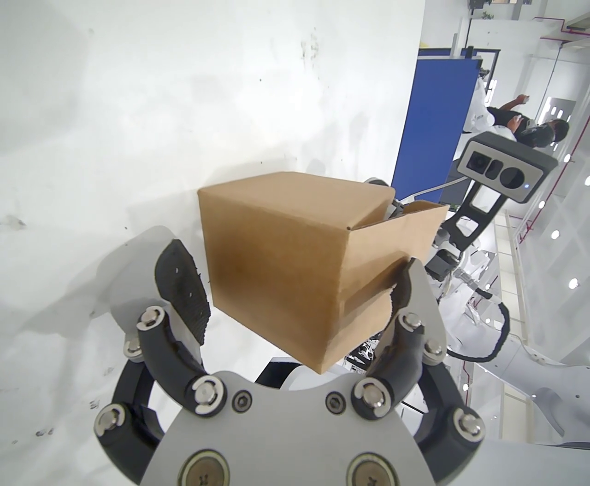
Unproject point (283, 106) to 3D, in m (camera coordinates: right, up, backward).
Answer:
(-0.002, 0.096, -0.144)

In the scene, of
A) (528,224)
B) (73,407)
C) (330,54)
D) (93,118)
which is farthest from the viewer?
(528,224)

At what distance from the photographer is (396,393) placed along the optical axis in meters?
0.062

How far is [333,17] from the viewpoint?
15.6 centimetres

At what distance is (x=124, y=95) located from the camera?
0.073 metres

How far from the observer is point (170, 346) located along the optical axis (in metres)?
0.071

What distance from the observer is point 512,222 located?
5.520m

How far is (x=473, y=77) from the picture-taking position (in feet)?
2.317

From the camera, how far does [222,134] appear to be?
4.44 inches

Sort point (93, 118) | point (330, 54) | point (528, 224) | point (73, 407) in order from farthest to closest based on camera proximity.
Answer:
point (528, 224)
point (330, 54)
point (73, 407)
point (93, 118)

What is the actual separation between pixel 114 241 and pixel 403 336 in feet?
0.382

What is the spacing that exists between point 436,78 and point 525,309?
6.896 m

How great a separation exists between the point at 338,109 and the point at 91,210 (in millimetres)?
215

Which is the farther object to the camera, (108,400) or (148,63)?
(108,400)

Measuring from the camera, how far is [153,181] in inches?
3.62

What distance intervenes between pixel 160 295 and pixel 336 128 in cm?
21.6

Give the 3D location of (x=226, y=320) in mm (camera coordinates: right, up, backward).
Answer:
(-46, -53, -164)

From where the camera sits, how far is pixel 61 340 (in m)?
0.079

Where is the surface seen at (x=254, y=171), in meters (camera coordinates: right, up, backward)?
(-0.021, 0.050, -0.140)

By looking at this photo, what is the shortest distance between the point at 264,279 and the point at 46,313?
84 millimetres

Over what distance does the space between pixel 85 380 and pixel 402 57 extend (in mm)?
499

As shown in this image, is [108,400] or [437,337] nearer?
[437,337]
